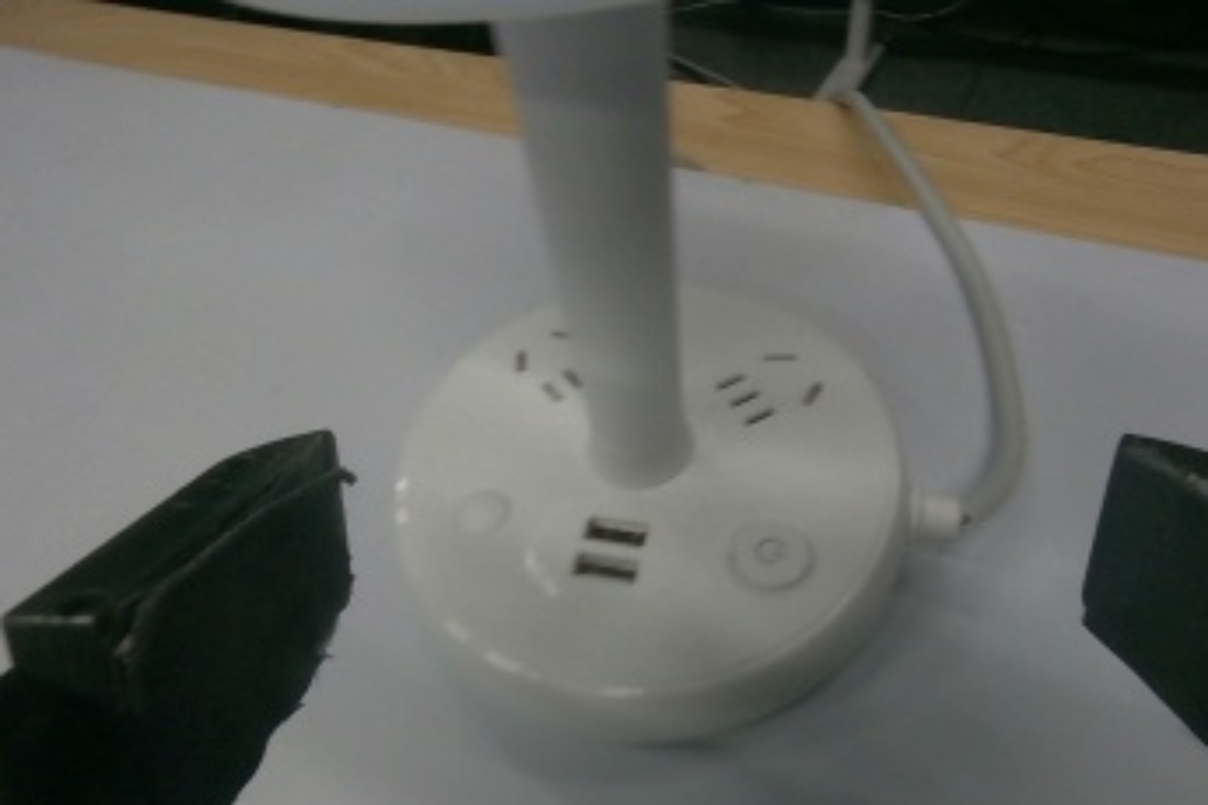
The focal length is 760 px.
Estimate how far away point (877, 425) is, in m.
0.173
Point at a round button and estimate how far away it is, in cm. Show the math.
Location: (768, 551)
Endpoints: (733, 554), (810, 554)
Apparent size = 810 - 733 = 77 px
Physical size ≈ 1.5 cm
Depth = focal length · physical size / apparent size = 760 · 1.5 / 77 = 14.8 cm
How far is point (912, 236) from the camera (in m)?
0.258
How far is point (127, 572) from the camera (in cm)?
6.0
